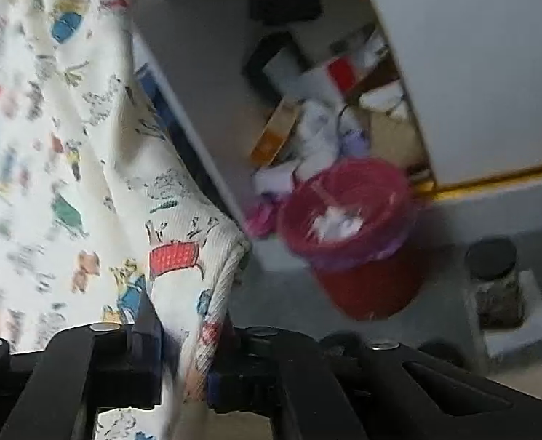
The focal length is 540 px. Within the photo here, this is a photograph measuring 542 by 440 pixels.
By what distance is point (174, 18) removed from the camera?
1090mm

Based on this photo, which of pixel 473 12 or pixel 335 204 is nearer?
pixel 473 12

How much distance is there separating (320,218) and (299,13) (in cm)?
38.0

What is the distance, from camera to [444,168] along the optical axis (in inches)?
39.53

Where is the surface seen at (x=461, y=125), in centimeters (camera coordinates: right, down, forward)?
(34.3, -16.1, 93.2)

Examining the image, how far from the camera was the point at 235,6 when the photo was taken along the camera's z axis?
1282 mm

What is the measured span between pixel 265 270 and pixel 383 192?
1.485 feet

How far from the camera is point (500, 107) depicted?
89.3 cm

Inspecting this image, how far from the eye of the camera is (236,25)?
1278 mm

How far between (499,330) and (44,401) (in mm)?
1053

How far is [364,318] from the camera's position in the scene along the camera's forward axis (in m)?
1.135

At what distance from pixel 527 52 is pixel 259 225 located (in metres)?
0.664

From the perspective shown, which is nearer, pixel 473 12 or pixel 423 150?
pixel 473 12

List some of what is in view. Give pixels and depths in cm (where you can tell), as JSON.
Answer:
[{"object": "cream garment", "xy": [58, 128]}, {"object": "red bin", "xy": [356, 237], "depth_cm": 93.5}]

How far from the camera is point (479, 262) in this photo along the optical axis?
3.031 feet

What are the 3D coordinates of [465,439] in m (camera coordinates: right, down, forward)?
(0.027, 0.030, 0.069)

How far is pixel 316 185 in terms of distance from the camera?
1081mm
